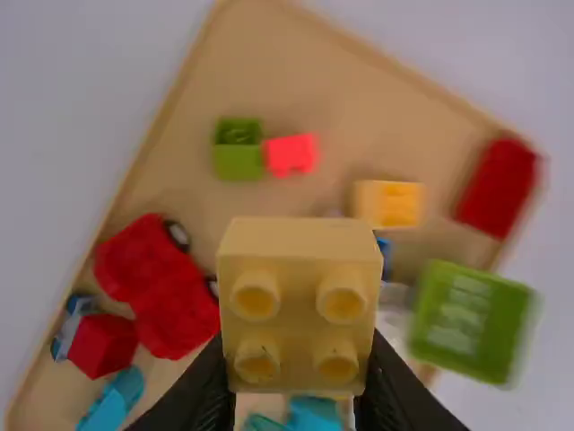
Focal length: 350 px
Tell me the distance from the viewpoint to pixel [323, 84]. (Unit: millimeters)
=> 248
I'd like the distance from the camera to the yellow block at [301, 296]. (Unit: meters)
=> 0.067
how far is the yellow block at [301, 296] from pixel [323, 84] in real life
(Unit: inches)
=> 8.4
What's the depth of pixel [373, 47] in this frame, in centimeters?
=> 24.2
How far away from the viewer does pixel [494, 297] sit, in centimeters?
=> 22.5
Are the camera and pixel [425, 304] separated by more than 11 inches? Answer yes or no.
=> no
